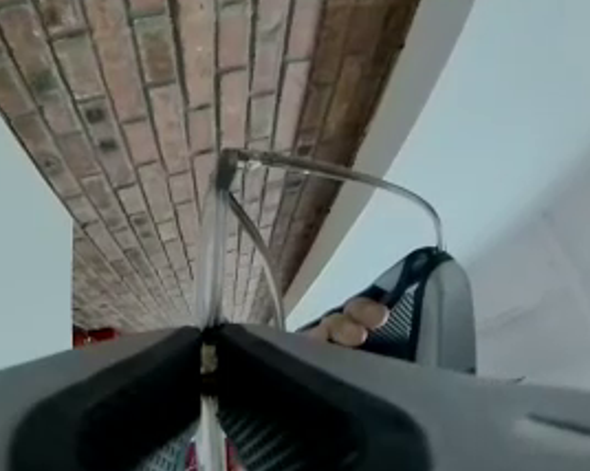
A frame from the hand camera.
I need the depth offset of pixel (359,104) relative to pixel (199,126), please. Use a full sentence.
The camera's distance to pixel (359,104) is greater than its distance to pixel (199,126) by 0.125 meters.
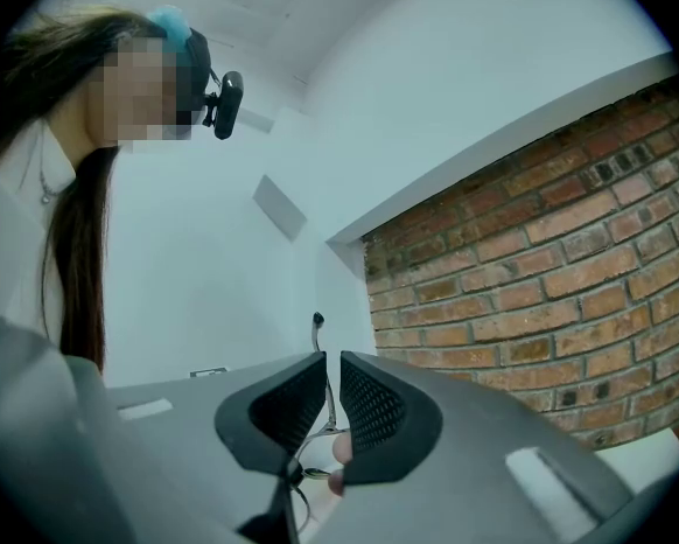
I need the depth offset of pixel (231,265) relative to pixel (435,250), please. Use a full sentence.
The camera's distance to pixel (231,265) is greater than its distance to pixel (435,250) by 0.090 meters.
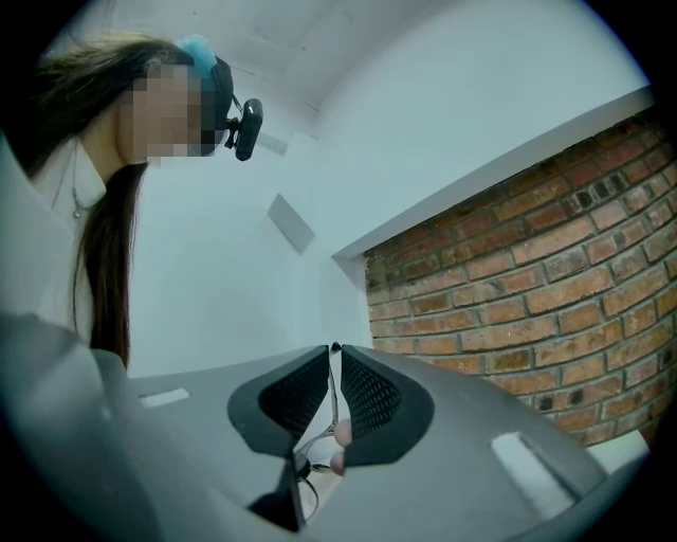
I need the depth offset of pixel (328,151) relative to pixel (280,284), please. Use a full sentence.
The camera's distance to pixel (328,151) is greater than its distance to pixel (280,284) by 0.146 meters.
